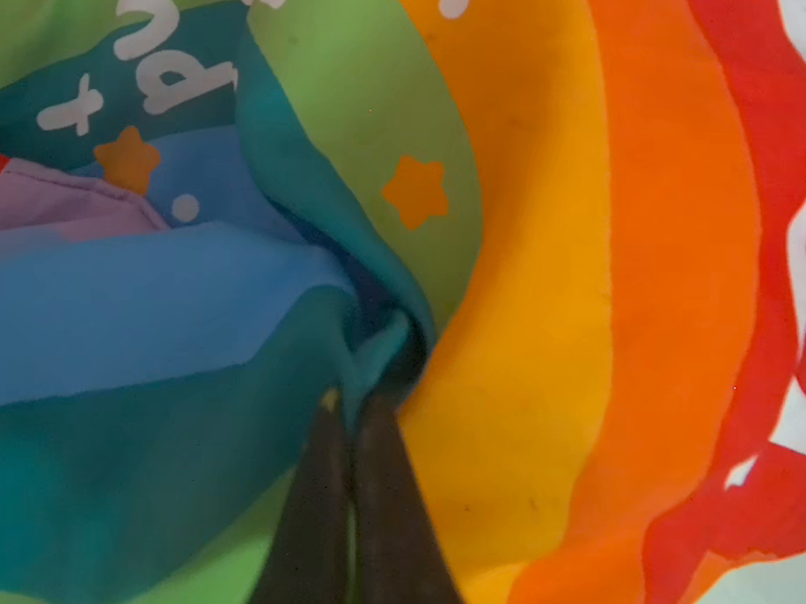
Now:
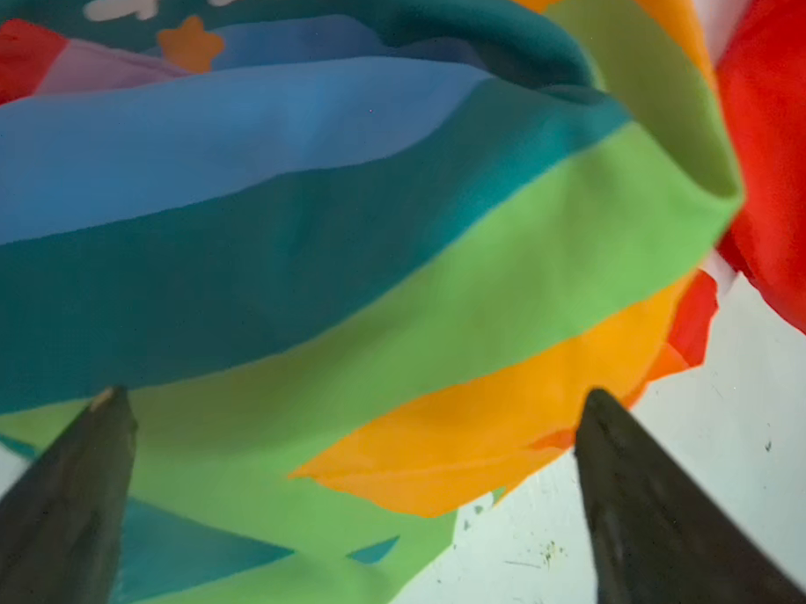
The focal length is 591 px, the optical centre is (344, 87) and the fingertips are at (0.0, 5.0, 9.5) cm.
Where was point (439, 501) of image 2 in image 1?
out of view
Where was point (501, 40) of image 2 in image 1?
[354, 257]
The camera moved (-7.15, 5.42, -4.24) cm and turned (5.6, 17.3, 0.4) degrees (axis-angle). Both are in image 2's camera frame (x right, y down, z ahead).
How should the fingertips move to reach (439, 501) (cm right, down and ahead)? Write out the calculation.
Same point in image 1: out of view, so can't triangulate
Estimated depth ~ 15.8 cm
Right of the camera ~ 2.5 cm
Down from the camera ~ 10.4 cm
Offset = (right, down, depth) - fingertips = (2.5, 10.4, 15.8) - (0.0, 5.0, 9.5) = (2.5, 5.4, 6.3) cm
If I closed now, would that point be between the fingertips? no
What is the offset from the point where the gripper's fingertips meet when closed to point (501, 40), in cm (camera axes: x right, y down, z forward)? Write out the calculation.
Same point in image 1: (354, 257)
Lens distortion: small
Without the rotation = (354, 257) rotated by (-5.6, -17.3, -0.4) degrees = (169, 331)
Disparity in x = 169 - 501 = -332 px
Pixels from centre = 169 - 344 = -175 px
Depth = (focal length * move right - pixels from centre * move ahead) / disparity = (591 * (-7.15) - (-175) * (-4.24)) / (-332) = (-4225.65 - 742) / (-332) = -4967.65 / (-332) = 15.0 cm
Right of the camera = (x - centre x) * depth / focal length = (501 - 344) * 15.0 / 591 = 4.0 cm
Down from the camera = (y - centre y) * depth / focal length = (40 - 87) * 15.0 / 591 = -1.2 cm
Offset = (right, down, depth) - fingertips = (4.0, -1.2, 15.0) - (0.0, 5.0, 9.5) = (4.0, -6.2, 5.5) cm
If I closed now, would that point be between the fingertips? no
